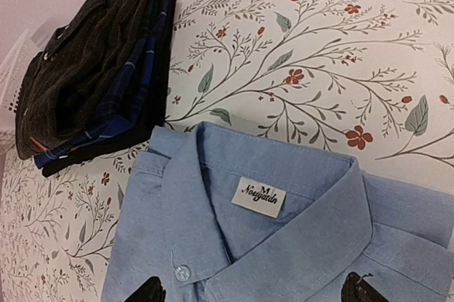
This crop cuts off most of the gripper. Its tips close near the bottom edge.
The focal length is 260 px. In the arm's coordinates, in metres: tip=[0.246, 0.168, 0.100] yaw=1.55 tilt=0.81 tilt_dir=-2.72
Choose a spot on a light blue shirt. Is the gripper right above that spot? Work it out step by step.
Light blue shirt: at (246, 276)
Going straight down, the gripper lands at: (295, 266)
Error right in the image: about -0.031 m
Error up in the image: about -0.006 m
Image right, in the arm's axes = (cos(yaw), sin(yaw)) = (cos(1.55), sin(1.55)) = (0.021, 1.000)
Image up, in the arm's axes = (-sin(yaw), cos(yaw)) = (-1.000, 0.021)
Move = error right * image right + error up * image up = -0.031 * (0.021, 1.000) + (-0.006) * (-1.000, 0.021) = (0.005, -0.031) m
Target = tip + move = (0.246, 0.168) + (0.005, -0.031) = (0.251, 0.137) m
Length of the move = sqrt(0.005^2 + (-0.031)^2) = 0.031 m
Lined up (within 0.02 m)? 0.031 >= 0.02, so no
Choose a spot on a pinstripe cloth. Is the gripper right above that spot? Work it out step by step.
Pinstripe cloth: at (67, 79)
Going straight down, the gripper lands at: (295, 266)
Error right in the image: about -0.173 m
Error up in the image: about 0.148 m
Image right, in the arm's axes = (cos(yaw), sin(yaw)) = (cos(1.55), sin(1.55)) = (0.021, 1.000)
Image up, in the arm's axes = (-sin(yaw), cos(yaw)) = (-1.000, 0.021)
Move = error right * image right + error up * image up = -0.173 * (0.021, 1.000) + 0.148 * (-1.000, 0.021) = (-0.152, -0.170) m
Target = tip + move = (0.246, 0.168) + (-0.152, -0.170) = (0.094, -0.002) m
Length of the move = sqrt((-0.152)^2 + (-0.170)^2) = 0.228 m
Lined up (within 0.02 m)? 0.228 >= 0.02, so no
